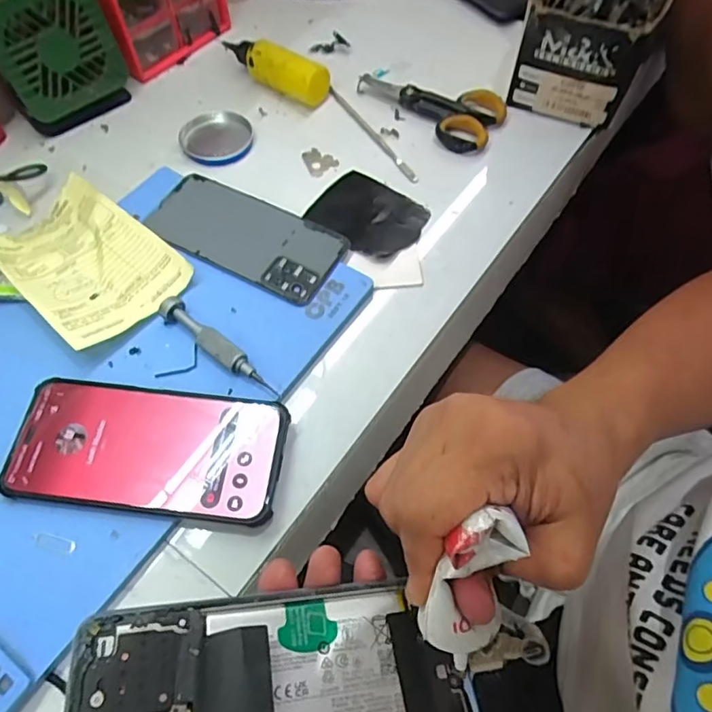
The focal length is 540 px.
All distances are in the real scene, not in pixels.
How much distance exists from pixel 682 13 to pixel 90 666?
2.024 ft

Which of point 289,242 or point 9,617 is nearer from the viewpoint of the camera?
point 9,617

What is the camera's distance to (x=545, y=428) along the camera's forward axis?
0.226 m

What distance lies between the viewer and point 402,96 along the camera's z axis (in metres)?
0.515

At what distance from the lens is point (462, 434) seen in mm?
223

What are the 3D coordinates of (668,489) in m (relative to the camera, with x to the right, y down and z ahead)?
(0.210, 0.090, 0.365)

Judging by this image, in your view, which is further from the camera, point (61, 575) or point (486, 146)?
point (486, 146)

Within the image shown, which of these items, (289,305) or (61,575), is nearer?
(61,575)

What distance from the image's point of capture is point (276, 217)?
1.451 feet

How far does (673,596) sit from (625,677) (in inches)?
2.57

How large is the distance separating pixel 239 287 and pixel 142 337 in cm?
7.8

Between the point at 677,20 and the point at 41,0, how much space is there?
0.533 m

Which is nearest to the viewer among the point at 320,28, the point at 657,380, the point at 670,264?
the point at 657,380

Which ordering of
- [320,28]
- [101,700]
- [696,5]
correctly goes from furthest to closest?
[320,28]
[696,5]
[101,700]

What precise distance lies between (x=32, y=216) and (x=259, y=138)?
20.7 cm

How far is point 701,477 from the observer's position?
35.7 centimetres

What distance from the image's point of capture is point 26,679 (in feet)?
0.917

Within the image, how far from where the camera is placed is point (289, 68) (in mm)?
508

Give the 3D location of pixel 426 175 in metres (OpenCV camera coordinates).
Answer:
(0.062, -0.157, 0.474)

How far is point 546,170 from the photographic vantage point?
488 mm

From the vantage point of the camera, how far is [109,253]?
0.416 metres

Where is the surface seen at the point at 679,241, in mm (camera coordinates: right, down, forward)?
(502, -178, 844)

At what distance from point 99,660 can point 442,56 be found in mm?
673
